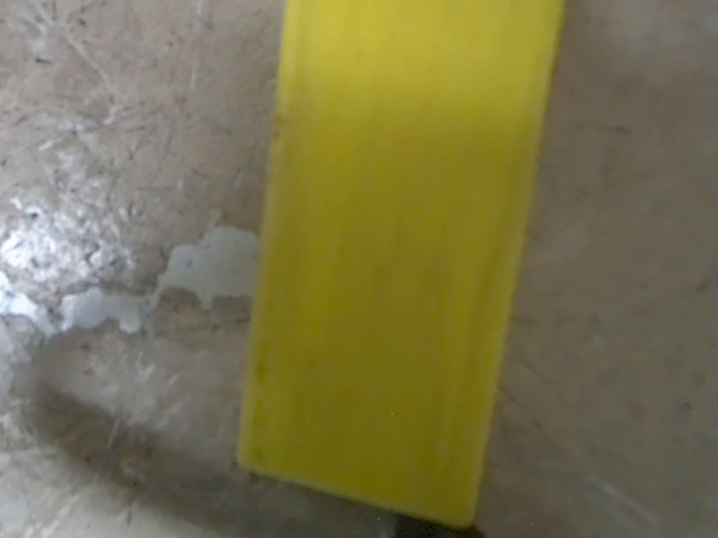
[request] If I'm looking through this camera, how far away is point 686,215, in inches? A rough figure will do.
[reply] Depth: 4in.
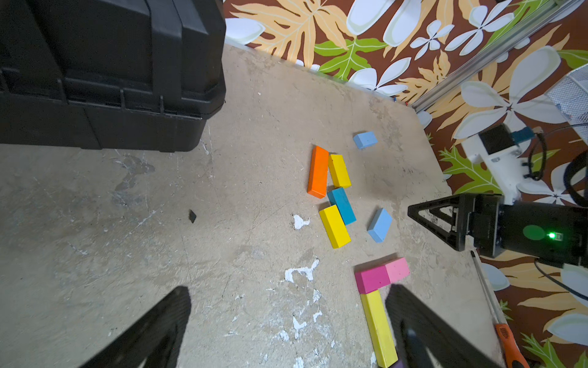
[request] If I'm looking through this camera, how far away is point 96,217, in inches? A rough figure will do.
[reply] Depth: 8in.
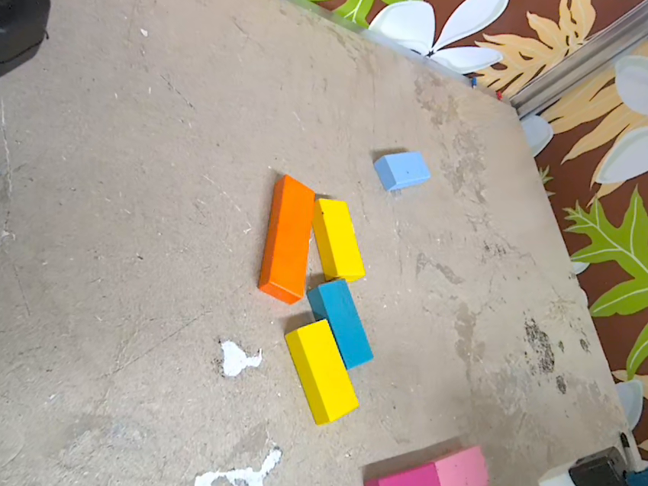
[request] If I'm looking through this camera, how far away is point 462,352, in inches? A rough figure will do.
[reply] Depth: 18in.
